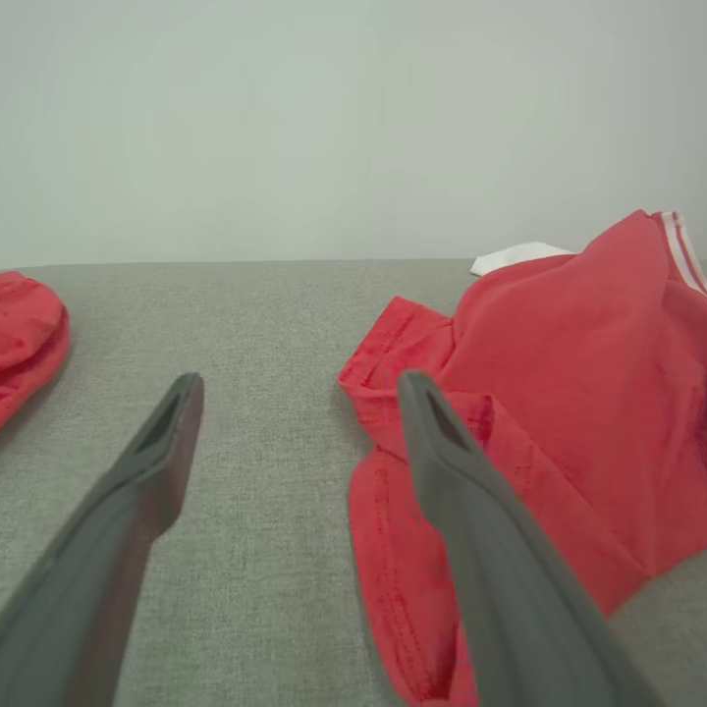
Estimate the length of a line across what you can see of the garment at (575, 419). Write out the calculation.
Actual span: about 19.5 cm
Edges: (482, 277), (671, 565)
Span in the image = sqrt((671 - 482)^2 + (565 - 277)^2) = 344 px
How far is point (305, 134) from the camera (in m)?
0.562
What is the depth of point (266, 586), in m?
0.189
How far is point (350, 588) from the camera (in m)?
0.189
